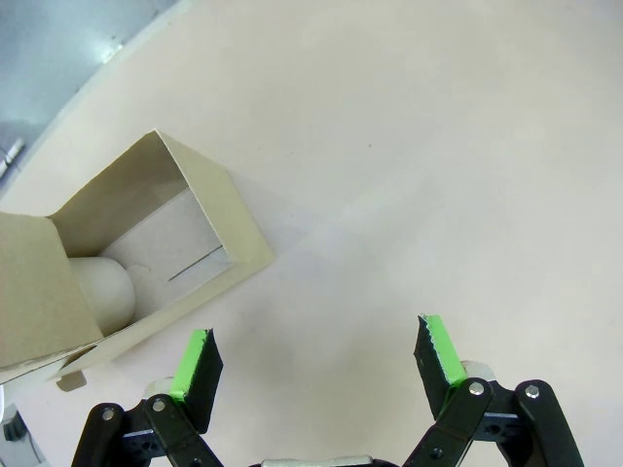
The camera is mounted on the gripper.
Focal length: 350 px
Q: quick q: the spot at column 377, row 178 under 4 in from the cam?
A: no
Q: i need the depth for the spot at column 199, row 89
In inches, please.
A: 10.5 in
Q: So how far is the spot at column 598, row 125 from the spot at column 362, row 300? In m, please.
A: 0.254 m
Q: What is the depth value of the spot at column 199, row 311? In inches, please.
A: 10.0 in
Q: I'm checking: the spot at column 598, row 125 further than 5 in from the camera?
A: yes
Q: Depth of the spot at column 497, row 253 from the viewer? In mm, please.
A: 227 mm
